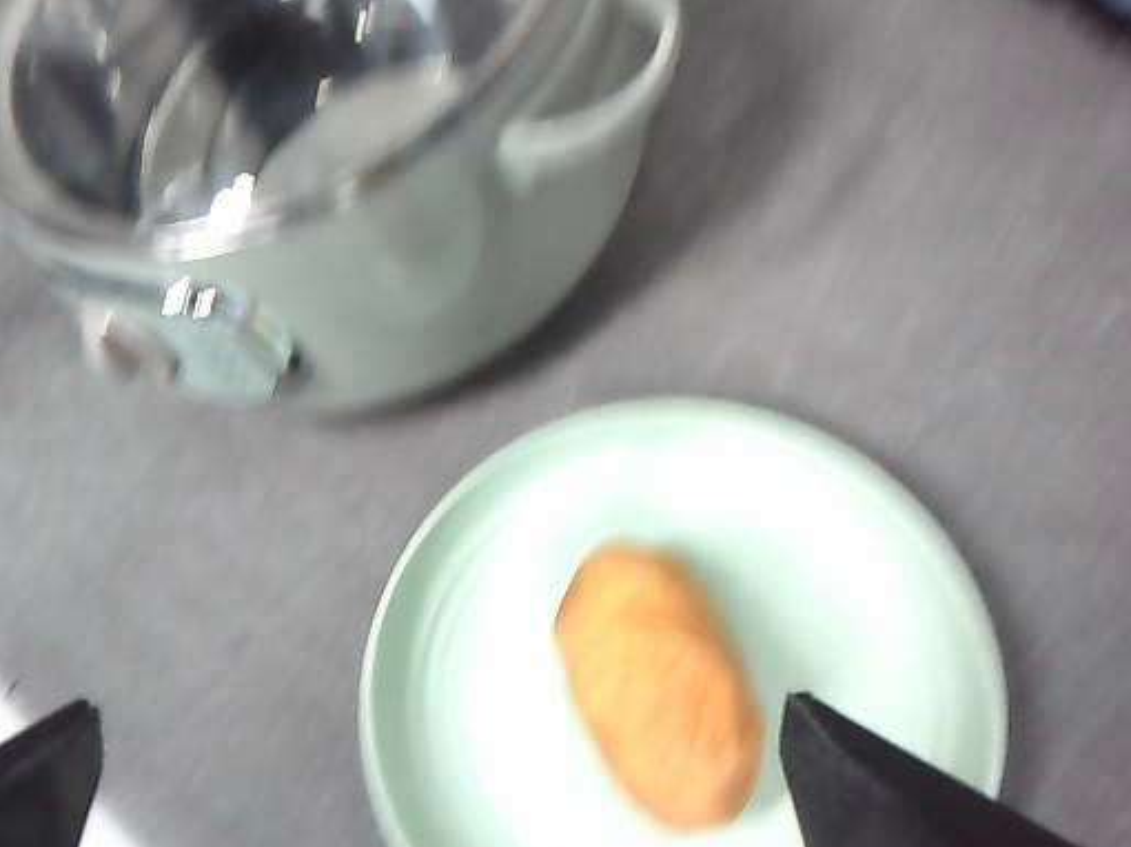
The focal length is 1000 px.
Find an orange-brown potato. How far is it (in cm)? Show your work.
Location: (661, 697)
Edges: (597, 550), (719, 821)
Apparent size = sqrt((719 - 597)^2 + (821 - 550)^2) = 297 px
True size ≈ 8.9 cm
Distance from the camera = focal length * true size / apparent size = 1000 * 8.9 / 297 = 30.0 cm
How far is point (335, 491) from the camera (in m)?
0.42
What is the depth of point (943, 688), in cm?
31.0
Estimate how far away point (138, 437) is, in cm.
45.7
